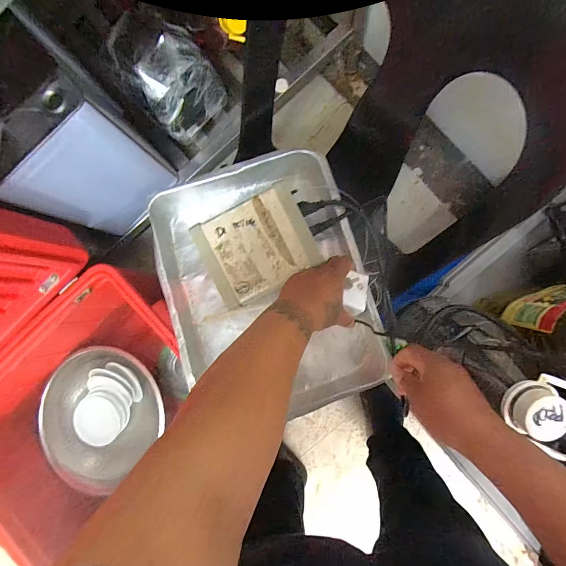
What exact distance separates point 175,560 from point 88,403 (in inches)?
36.00

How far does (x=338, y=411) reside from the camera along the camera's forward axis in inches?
38.72

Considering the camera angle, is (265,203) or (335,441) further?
(335,441)

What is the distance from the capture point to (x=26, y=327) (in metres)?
0.68

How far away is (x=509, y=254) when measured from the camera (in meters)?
0.60

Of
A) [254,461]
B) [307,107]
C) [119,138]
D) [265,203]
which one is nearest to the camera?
[254,461]

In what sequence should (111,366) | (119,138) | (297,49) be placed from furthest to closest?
(111,366) → (297,49) → (119,138)

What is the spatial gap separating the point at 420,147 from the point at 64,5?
2.918ft

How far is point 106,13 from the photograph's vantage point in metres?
0.64

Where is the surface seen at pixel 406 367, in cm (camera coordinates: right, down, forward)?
(15.2, 10.4, 39.8)

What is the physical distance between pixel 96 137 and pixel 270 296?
0.47m

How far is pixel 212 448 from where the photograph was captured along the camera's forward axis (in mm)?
218

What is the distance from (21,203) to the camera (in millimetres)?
575

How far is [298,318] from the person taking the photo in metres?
0.38

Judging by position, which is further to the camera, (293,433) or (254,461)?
(293,433)

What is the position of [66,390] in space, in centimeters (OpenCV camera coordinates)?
(-59.2, 29.3, 88.6)

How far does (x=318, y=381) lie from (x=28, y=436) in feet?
2.63

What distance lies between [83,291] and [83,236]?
141 millimetres

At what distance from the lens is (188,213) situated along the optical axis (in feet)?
1.97

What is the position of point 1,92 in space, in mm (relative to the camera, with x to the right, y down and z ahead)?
(-465, -314, 535)

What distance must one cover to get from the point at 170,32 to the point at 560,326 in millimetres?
866

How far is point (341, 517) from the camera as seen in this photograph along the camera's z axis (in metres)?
0.89

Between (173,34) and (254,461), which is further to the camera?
(173,34)
